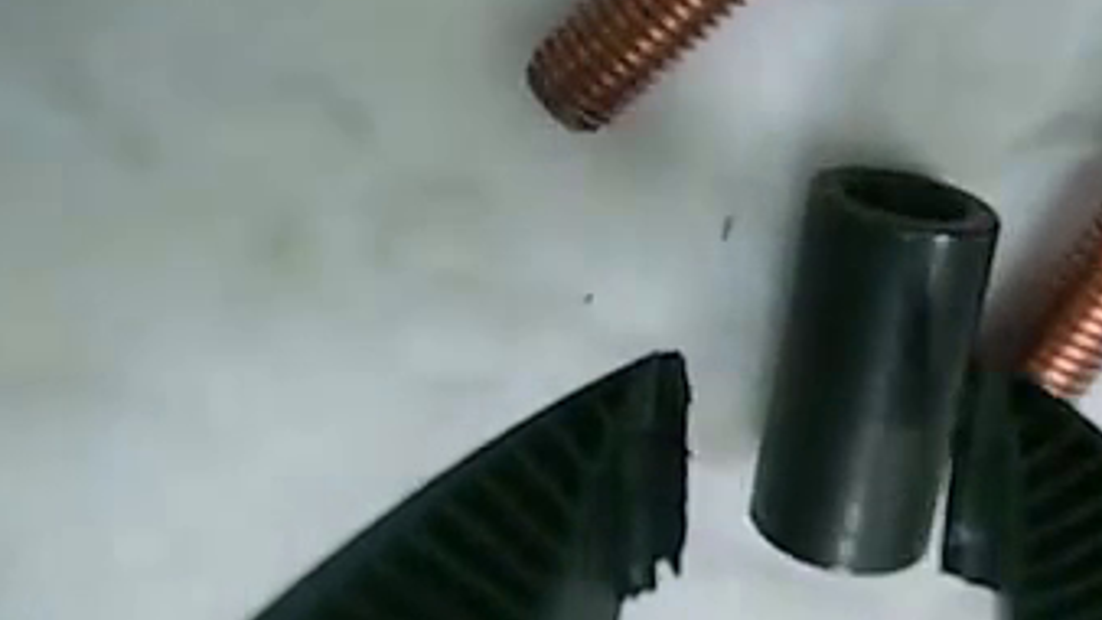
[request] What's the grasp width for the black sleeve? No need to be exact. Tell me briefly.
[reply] I'd put it at 17 millimeters.
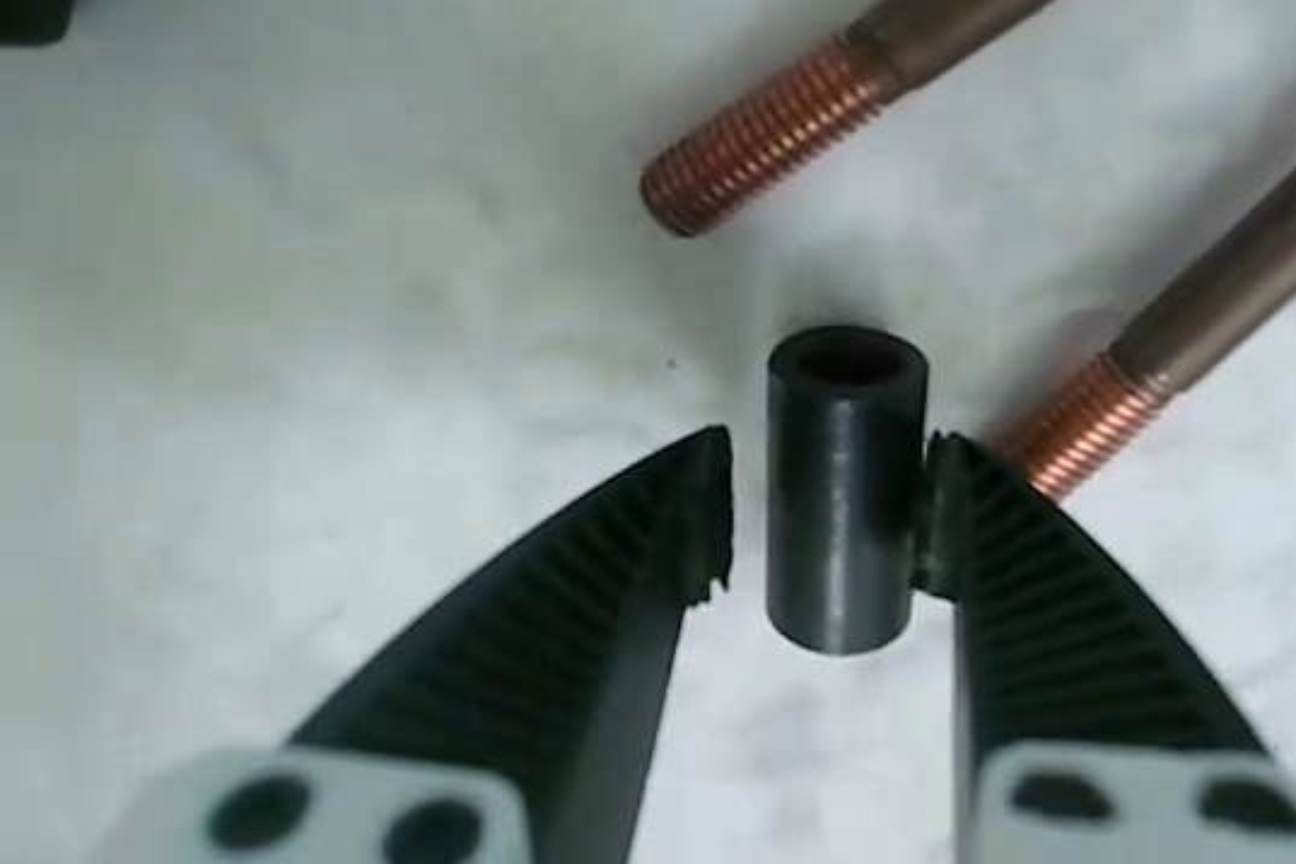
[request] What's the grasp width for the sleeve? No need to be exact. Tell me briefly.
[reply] I'd put it at 17 millimeters.
